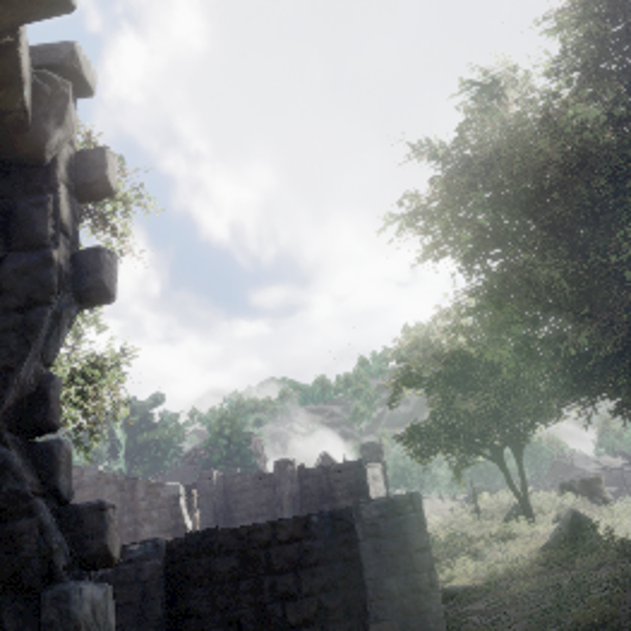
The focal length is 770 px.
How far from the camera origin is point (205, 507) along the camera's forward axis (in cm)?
4424

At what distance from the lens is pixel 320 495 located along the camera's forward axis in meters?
44.9

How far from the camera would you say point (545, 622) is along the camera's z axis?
16026 millimetres

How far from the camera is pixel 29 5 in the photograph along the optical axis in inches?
153

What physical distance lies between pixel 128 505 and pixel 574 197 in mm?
30843

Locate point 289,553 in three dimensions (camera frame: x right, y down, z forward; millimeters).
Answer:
(-447, 4300, 15639)

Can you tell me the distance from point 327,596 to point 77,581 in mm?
11417

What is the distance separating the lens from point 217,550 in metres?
15.8

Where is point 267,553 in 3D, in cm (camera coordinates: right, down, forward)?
(-86, 431, 1568)

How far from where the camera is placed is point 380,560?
15075 mm

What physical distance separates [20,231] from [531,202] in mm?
6847

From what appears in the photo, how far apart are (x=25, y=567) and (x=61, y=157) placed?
267 cm

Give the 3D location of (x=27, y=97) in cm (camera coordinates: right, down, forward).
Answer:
(-183, -142, 479)

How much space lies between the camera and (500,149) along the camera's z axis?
9.18 metres

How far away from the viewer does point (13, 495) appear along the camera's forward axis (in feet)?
15.6

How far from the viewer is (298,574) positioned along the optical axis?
15504 millimetres
